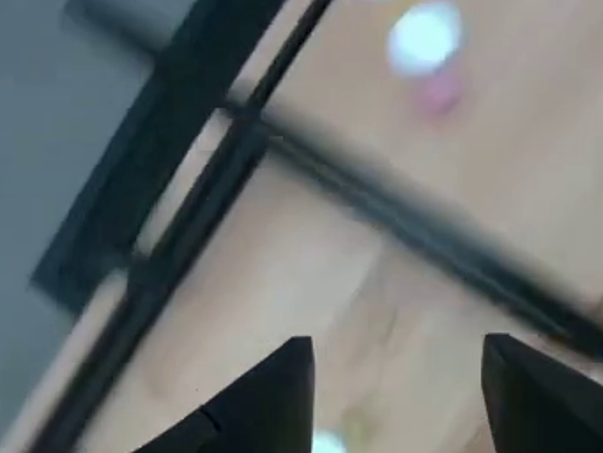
1. The spot at pixel [333, 55] is how far from the spot at pixel [11, 342]? [millimetres]
1406 millimeters
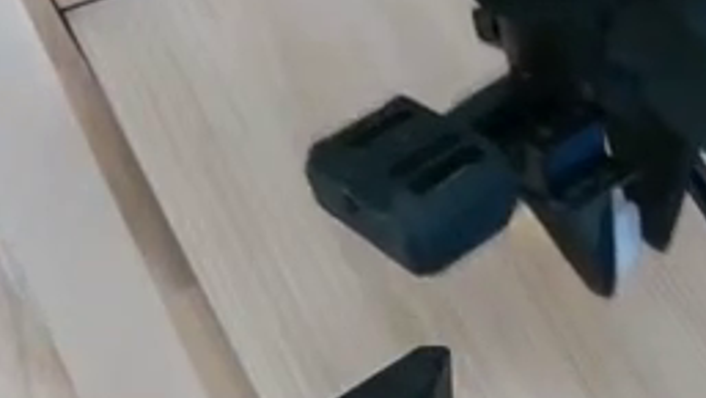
2. The spot at pixel [292, 396] is how far from the spot at pixel [451, 193]? [millimetres]
155 millimeters
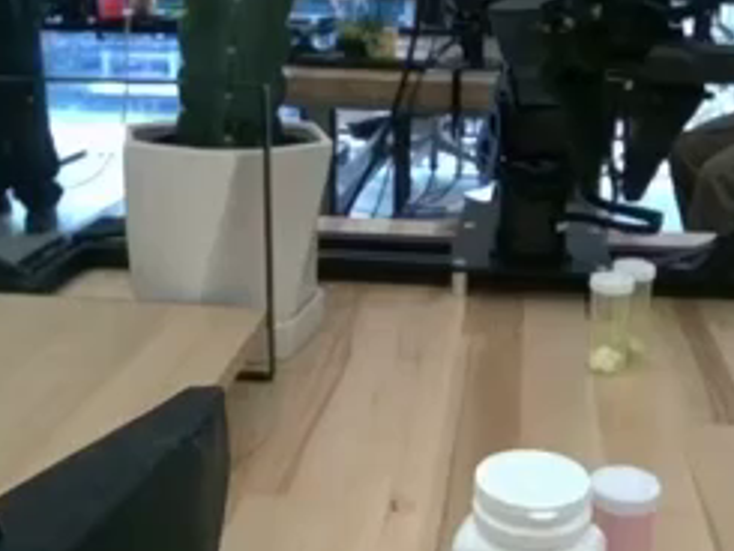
3. The spot at pixel [645, 244] is how far from the spot at pixel [549, 70]? [millimetres]
252 millimeters
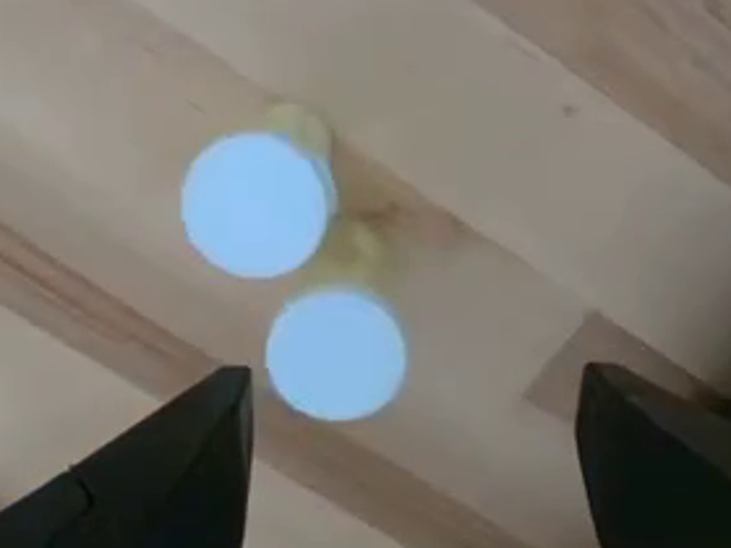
4. The spot at pixel [217, 123] is how far from the spot at pixel [225, 181]? [millimetres]
68 millimeters
